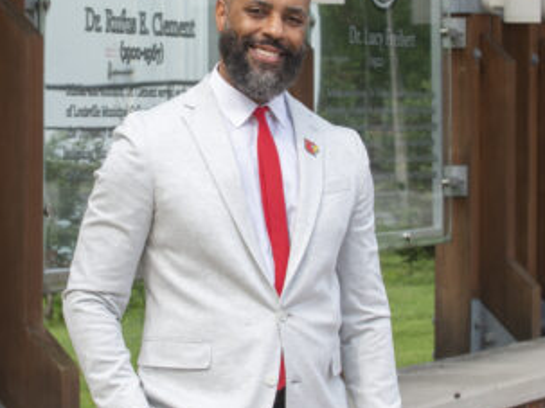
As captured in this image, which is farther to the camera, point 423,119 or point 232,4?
point 423,119

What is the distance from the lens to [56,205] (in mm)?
7323

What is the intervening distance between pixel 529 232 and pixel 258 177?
7.34 metres

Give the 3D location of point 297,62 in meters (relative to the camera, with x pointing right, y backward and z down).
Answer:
(0.05, -3.66, -0.26)

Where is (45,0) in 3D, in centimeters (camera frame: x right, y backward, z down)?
(-82, -722, -74)

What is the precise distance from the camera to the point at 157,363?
11.7ft

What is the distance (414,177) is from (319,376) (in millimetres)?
6413

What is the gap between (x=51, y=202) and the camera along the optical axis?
23.9ft

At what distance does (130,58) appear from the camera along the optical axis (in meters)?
7.63

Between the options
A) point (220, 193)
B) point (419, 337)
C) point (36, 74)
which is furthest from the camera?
point (419, 337)

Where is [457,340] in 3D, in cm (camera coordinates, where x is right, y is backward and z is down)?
(95, -1029, 70)

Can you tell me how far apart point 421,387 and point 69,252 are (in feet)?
6.26

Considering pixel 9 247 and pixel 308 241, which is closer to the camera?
pixel 308 241

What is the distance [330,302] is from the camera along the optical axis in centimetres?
367

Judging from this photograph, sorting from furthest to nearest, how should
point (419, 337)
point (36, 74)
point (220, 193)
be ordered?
point (419, 337) > point (36, 74) > point (220, 193)

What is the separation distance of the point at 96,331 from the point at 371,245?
1.98ft

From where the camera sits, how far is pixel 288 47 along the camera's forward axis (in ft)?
11.8

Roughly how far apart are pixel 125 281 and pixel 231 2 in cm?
54

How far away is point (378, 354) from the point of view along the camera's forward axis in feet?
12.4

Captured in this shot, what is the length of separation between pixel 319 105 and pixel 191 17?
1.24m

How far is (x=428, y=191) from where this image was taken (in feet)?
33.1

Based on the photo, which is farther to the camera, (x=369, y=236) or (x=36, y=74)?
(x=36, y=74)

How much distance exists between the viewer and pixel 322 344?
3.63 metres
